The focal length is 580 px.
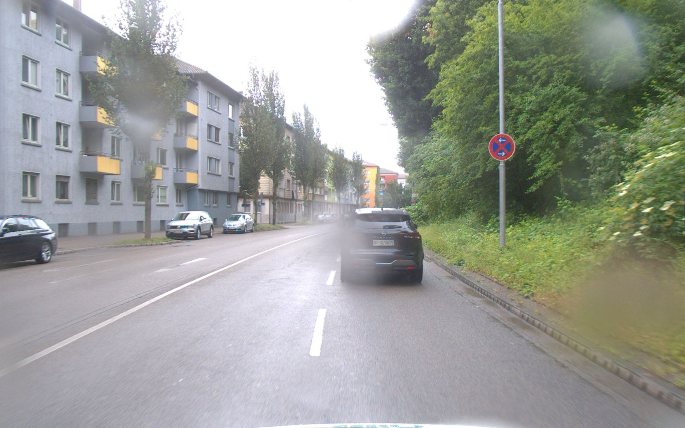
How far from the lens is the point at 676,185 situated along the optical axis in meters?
8.60

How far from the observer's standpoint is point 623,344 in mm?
6317

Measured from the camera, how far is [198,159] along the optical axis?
48131mm

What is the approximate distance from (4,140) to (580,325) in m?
27.6

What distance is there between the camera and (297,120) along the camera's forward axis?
7396 cm

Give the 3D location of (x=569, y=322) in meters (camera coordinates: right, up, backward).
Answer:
(2.92, -1.41, -7.59)

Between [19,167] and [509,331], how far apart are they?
27.1 m

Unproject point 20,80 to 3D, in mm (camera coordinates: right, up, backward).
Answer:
(-15817, 5999, -27811)

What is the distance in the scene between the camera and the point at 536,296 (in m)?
9.45

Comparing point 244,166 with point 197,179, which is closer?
point 197,179

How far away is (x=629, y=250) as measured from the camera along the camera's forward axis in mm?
8988

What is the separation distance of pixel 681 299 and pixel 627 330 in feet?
2.20

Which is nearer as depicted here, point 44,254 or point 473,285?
point 473,285

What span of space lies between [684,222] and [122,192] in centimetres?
3531

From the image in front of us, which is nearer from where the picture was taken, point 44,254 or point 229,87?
point 44,254

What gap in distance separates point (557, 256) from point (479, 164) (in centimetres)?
797

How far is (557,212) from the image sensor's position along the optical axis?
59.2 ft

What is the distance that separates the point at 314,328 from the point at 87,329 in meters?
2.95

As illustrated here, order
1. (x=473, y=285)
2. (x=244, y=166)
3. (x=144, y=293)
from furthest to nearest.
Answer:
1. (x=244, y=166)
2. (x=473, y=285)
3. (x=144, y=293)

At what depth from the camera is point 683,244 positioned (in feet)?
27.4

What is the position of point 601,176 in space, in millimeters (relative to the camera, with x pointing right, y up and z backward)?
(6930, 890, -15740)

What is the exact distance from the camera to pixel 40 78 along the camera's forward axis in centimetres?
2935

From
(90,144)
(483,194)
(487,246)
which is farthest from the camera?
(90,144)
